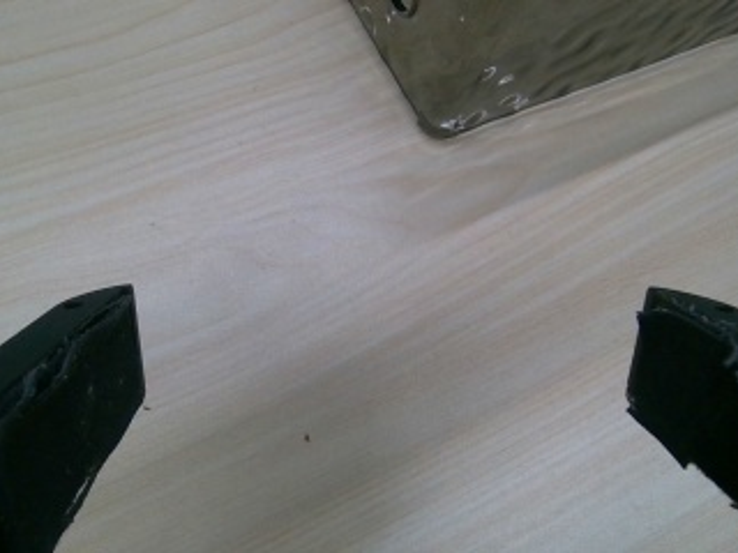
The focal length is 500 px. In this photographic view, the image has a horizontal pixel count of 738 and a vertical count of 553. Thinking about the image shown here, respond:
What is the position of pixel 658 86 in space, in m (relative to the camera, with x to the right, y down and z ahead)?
(0.128, -0.085, 0.229)

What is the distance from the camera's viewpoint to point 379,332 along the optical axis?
17.4 cm

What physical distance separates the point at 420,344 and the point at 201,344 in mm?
74

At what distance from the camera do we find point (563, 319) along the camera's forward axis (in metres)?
0.184

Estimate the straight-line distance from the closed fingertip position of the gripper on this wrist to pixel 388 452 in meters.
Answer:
0.069

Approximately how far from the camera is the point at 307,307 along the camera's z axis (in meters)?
0.174

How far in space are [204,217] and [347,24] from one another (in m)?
0.112

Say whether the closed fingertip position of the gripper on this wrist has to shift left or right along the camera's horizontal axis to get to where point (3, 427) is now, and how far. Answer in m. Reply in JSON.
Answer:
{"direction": "left", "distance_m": 0.046}

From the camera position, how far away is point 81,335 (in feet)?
0.233

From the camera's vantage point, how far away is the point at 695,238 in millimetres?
204

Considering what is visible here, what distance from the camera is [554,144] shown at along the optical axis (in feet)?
0.692

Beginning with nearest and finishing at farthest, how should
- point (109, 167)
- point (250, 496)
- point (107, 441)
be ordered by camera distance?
point (107, 441), point (250, 496), point (109, 167)

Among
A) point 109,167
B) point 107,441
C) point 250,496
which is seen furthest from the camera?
point 109,167

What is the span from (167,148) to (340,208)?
0.235 feet

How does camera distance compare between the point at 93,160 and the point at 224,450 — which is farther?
the point at 93,160

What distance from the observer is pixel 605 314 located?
0.614 ft

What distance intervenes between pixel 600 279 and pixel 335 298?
0.327ft

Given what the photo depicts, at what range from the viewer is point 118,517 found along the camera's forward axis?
14.3cm

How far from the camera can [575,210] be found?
0.201 metres

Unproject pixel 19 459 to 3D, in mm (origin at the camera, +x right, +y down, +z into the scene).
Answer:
(-43, 22, 58)

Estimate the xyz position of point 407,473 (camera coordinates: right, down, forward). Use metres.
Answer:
(0.012, 0.062, 0.159)

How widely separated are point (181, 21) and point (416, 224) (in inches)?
5.38

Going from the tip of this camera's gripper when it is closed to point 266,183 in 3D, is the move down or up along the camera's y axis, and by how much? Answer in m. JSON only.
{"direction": "up", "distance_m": 0.042}

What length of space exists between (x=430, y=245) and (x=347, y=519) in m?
0.098

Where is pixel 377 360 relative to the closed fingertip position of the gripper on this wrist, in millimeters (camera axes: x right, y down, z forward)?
(-1, 22, 57)

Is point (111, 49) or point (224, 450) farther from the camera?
point (111, 49)

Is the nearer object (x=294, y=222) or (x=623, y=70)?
(x=294, y=222)
